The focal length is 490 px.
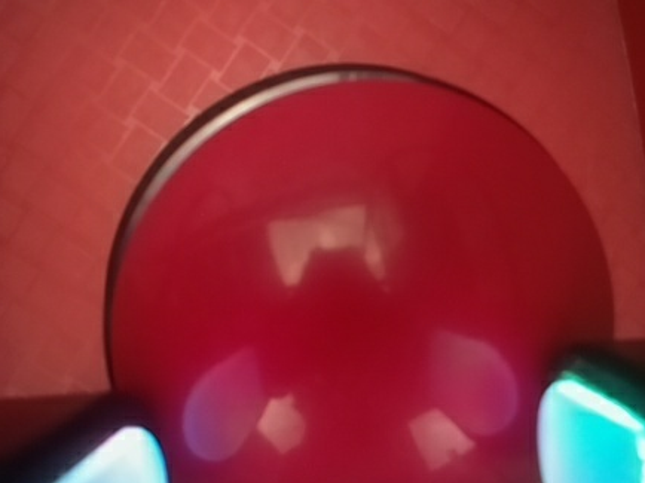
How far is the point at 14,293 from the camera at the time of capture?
0.095 m

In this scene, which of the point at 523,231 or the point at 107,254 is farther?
the point at 107,254

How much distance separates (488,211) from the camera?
62mm

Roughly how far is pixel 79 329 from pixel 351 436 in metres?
0.061

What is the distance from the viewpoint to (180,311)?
61 mm

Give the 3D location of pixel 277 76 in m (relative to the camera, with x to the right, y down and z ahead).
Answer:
(-0.008, -0.028, 0.084)

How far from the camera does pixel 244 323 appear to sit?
6.1cm

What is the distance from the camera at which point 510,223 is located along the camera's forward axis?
6.3 centimetres

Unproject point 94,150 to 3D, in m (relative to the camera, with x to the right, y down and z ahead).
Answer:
(-0.044, -0.017, 0.094)

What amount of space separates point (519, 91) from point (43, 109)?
9.4 centimetres

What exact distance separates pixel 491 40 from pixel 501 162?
48mm

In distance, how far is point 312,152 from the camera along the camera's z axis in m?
0.061

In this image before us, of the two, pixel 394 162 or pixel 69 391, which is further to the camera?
pixel 69 391

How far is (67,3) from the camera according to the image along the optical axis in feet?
0.304

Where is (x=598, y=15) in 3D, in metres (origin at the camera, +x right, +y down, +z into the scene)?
(0.059, -0.049, 0.099)

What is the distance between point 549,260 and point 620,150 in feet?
0.180

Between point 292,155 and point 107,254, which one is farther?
point 107,254

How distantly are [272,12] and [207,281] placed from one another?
6.0 cm

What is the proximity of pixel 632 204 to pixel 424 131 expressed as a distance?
68mm

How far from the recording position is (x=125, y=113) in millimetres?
94

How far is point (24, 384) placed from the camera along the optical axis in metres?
0.096
